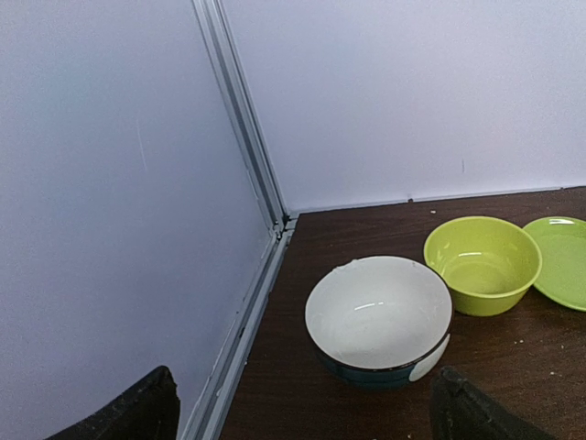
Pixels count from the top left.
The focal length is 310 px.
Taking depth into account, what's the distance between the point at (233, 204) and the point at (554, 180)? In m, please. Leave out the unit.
0.517
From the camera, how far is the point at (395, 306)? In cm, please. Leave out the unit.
25.6
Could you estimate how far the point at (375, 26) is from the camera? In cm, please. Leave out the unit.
34.2
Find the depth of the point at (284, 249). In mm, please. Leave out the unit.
448
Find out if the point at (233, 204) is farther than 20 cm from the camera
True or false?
True
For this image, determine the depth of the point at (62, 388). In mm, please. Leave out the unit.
148
